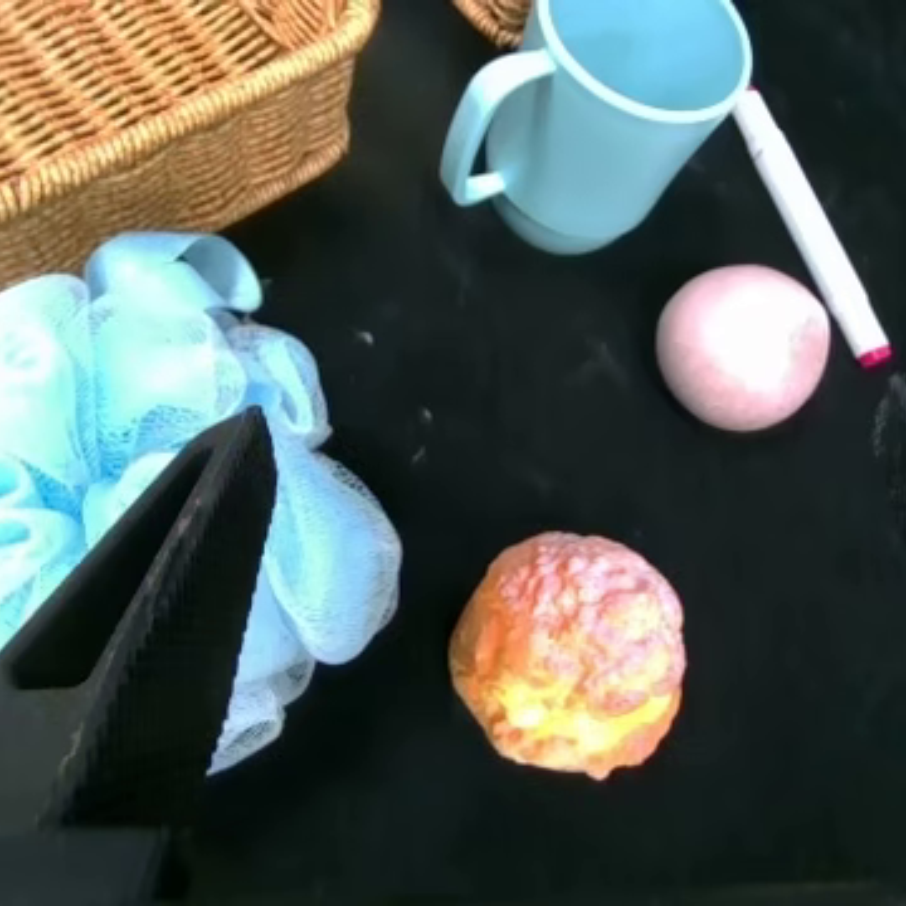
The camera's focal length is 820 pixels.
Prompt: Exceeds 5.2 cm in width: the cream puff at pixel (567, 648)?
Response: Yes

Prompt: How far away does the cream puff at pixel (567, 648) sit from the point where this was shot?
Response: About 23.6 cm

